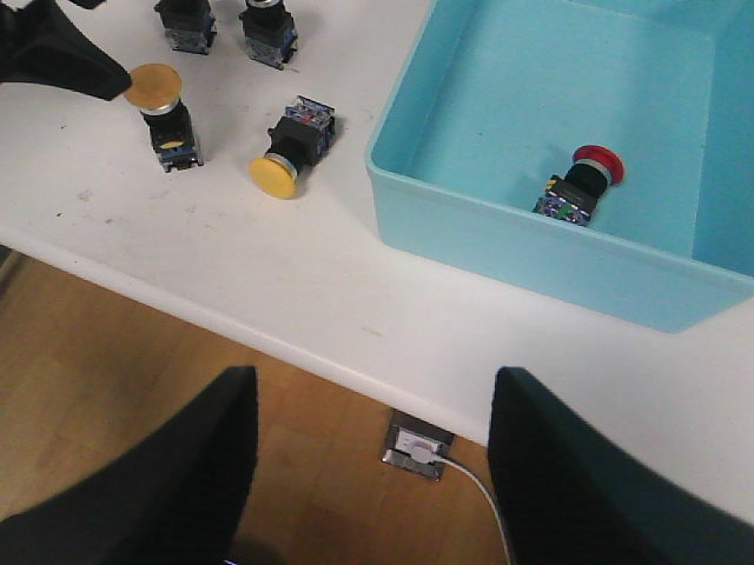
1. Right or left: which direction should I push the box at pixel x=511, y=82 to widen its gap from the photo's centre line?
Right.
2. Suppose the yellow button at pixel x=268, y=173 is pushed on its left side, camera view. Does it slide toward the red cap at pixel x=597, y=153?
Yes.
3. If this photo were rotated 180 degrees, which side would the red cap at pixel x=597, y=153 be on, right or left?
Left.
